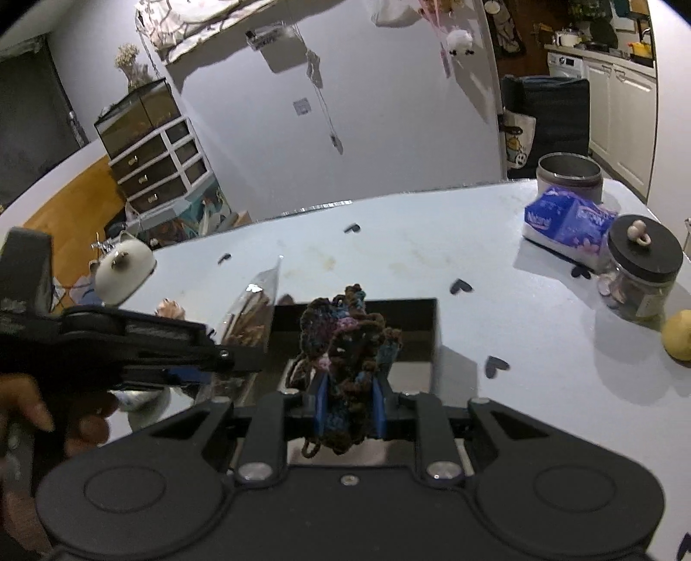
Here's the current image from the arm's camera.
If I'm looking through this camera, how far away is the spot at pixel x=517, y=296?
about 0.33 m

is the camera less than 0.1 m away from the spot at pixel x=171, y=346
nope

